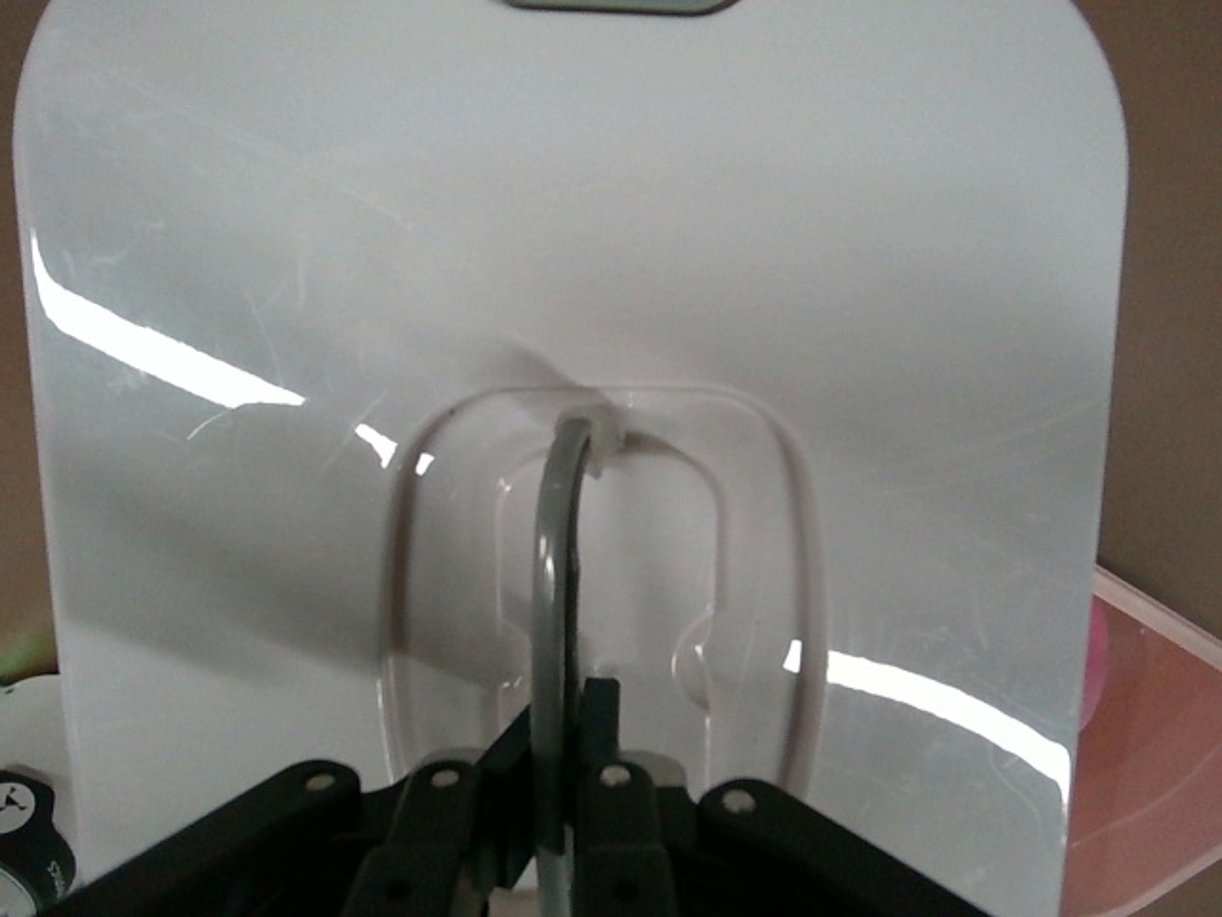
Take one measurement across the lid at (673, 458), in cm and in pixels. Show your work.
Actual span ≈ 23.4 cm
Edges: (41, 458), (1102, 458)
Span in the image = 1102 - 41 = 1061 px
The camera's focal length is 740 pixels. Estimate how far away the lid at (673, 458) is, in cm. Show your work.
Distance from the camera = focal length · actual span / span in the image = 740 · 23.4 / 1061 = 16.3 cm
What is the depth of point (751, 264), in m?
0.154
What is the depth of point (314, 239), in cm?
14.9
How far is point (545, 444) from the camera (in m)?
0.160
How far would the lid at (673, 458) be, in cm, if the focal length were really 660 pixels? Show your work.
Distance from the camera = focal length · actual span / span in the image = 660 · 23.4 / 1061 = 14.6 cm
